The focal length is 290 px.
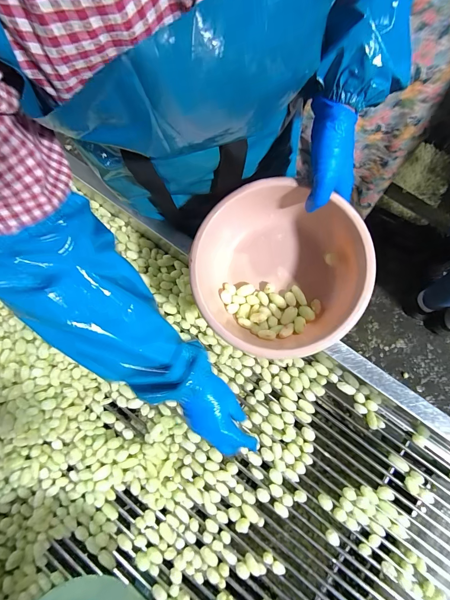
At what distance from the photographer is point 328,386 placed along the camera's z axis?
52.6 centimetres

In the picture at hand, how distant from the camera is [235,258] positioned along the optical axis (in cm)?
46.9

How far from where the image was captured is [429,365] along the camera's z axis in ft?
3.692

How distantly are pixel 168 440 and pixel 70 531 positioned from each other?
0.719ft

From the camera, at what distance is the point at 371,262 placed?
13.97 inches

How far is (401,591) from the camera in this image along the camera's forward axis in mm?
460

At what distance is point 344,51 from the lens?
0.286 m

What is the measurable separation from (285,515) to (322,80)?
24.81 inches

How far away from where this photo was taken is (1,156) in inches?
8.64

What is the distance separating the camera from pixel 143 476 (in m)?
0.508

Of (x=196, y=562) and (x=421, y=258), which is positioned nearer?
(x=196, y=562)

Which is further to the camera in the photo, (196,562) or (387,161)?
(387,161)

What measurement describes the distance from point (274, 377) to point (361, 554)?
30.7 cm

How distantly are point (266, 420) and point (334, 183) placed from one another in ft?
1.316

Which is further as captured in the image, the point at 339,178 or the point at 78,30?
the point at 339,178

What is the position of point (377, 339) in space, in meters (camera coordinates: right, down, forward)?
(0.627, 0.160, 1.169)

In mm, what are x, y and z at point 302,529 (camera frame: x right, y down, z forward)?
(130, 379, 486)

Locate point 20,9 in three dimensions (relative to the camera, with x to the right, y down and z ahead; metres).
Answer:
(-0.099, -0.141, 0.141)

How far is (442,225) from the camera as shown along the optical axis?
974mm

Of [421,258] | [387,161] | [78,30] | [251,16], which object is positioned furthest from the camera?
[421,258]

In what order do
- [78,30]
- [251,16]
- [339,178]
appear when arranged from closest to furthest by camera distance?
[78,30]
[251,16]
[339,178]

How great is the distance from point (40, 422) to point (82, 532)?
0.650 ft

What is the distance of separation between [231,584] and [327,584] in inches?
6.09
